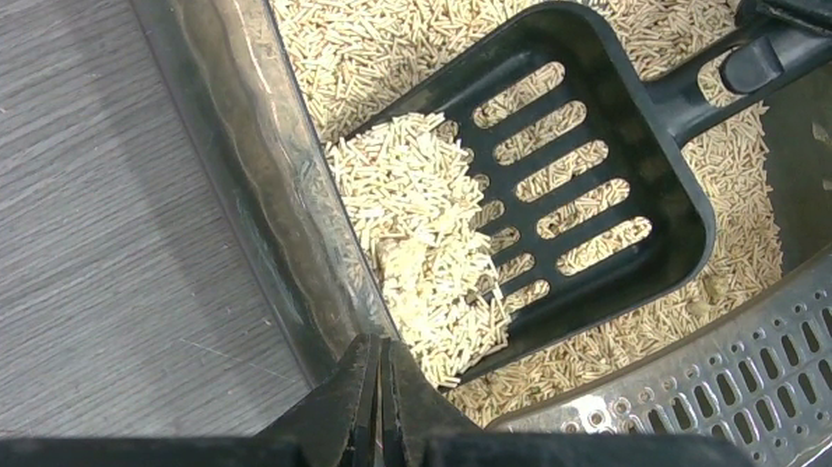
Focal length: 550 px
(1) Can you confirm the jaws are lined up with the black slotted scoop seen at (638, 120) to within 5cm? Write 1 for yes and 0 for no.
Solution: 0
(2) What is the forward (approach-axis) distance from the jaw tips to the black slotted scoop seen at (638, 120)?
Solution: 6.7cm
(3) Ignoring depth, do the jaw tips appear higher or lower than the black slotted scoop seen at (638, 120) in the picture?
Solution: Lower
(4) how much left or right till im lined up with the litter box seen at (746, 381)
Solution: Right 13.2cm
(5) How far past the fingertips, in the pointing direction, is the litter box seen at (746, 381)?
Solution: 1.6cm
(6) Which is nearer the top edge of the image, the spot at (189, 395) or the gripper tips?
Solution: The gripper tips
